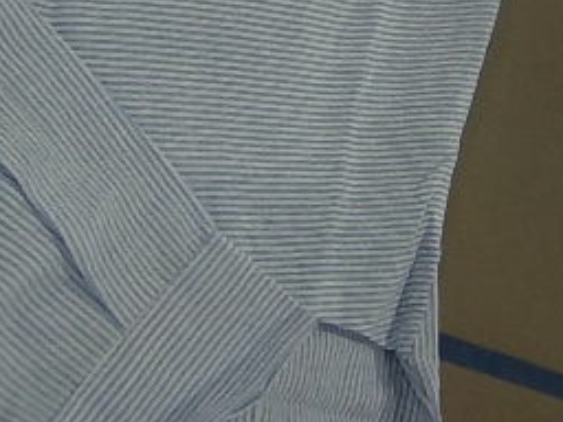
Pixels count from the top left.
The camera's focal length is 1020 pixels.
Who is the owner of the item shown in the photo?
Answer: The owner cannot be determined from the photo.
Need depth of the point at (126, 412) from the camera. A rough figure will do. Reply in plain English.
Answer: The image puts the point at (126, 412) at a depth of 12 in.
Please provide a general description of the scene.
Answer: A blue and white striped piece of fabric, which appears to be a garment, fills most of the view, with several folds and overlapping layers. It lies on a brownish surface that is visible along the right side. A dark blue strip crosses that surface near the lower right.
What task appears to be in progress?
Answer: The task appears to involve handling or folding a piece of fabric, although the photo alone does not confirm this.
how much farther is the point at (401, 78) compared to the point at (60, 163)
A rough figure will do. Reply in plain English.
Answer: From the camera, the point at (401, 78) is more distant than the point at (60, 163) by 3 in.
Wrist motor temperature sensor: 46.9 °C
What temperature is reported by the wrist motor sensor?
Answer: The wrist motor sensor reports a temperature of 46.9 °C.
